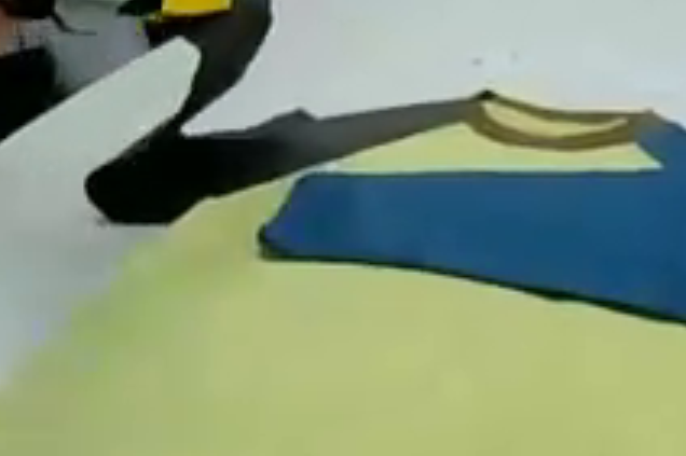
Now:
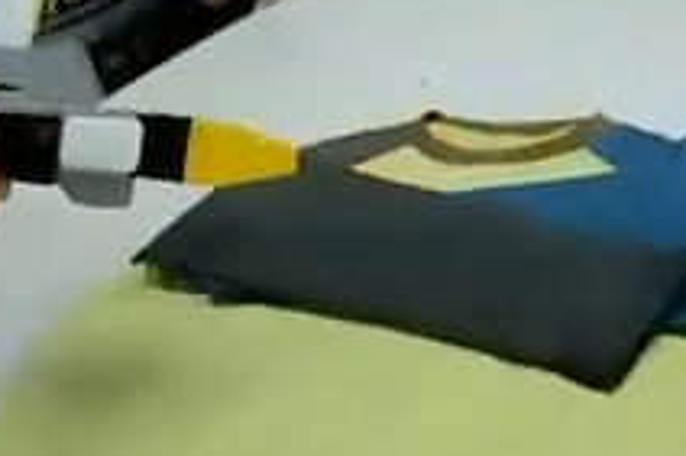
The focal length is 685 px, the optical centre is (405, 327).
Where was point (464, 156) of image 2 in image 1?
[516, 138]
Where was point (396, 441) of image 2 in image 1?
[436, 403]
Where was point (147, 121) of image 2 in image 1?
moved
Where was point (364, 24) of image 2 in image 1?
out of view
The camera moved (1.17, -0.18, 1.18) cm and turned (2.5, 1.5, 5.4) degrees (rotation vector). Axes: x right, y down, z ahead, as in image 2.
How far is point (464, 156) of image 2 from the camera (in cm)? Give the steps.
In image 1: (516, 138)
Lens distortion: too large to triangulate
Depth by eye ≈ 41.6 cm
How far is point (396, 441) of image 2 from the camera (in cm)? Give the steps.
In image 1: (436, 403)
Lens distortion: small
With the camera's turn undone = (436, 403) rotated by (-2.5, -1.5, -5.4) degrees = (427, 431)
Disparity in x = 427 - 396 = 31 px
Pixels from centre = 427 - 405 = 22 px
Depth = (focal length * move right - pixels from centre * move ahead) / disparity = (685 * 1.17 - 22 * 1.18) / 31 = (801.45 - 25.96) / 31 = 775.49 / 31 = 25.0 cm
